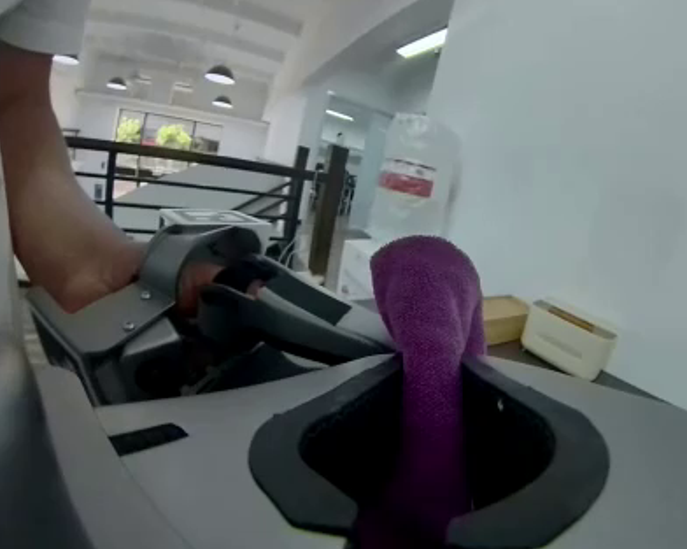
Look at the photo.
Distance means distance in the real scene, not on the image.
1. How much distance lies between the spot at column 188, row 260 and the spot at column 417, row 374, point to point? No need to be exact.
It's about 12 cm.
2. Determine the distance from the spot at column 584, row 300 to the spot at column 537, row 123. No need to be exact.
Roughly 55 cm.
3. How far back from the spot at column 417, row 374 is the spot at column 584, row 300 along the optical axis? No need to be exact.
40 cm more distance.
4. How much farther from the viewer is the spot at column 269, row 46 than the spot at column 486, row 37? No need to be exact.
345 cm more distance.
5. Does the spot at column 600, row 149 or the spot at column 537, row 123 sit farther from the camera?
The spot at column 537, row 123, I'd say.
6. Distance of the spot at column 188, row 260 from the lens? No need to be exact.
Roughly 14 cm.
7. How much is the distance from the spot at column 269, row 46 to the spot at column 600, row 149? No need to be exact.
They're about 587 cm apart.
